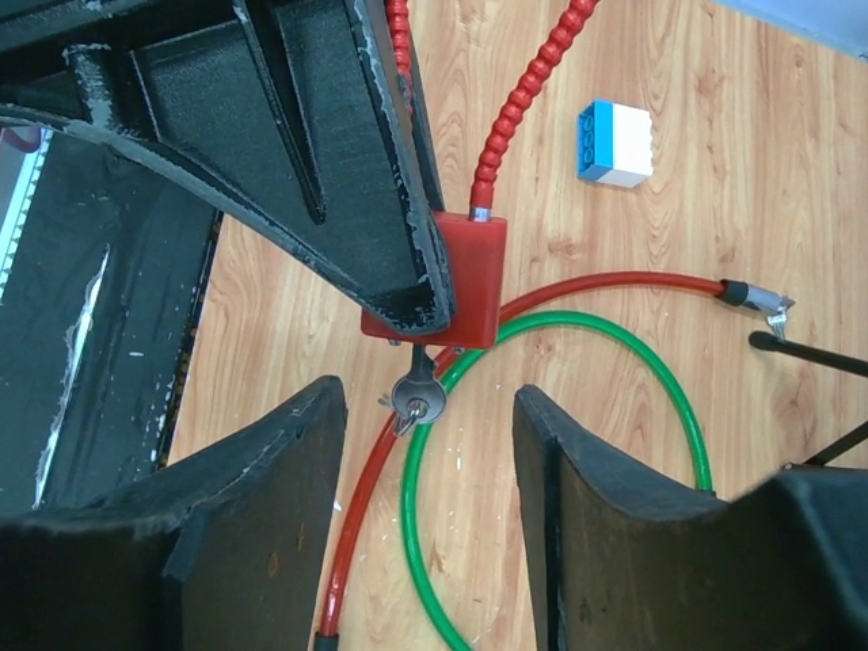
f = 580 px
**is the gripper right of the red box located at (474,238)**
no

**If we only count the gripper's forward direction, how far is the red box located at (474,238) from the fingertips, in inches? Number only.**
0.7

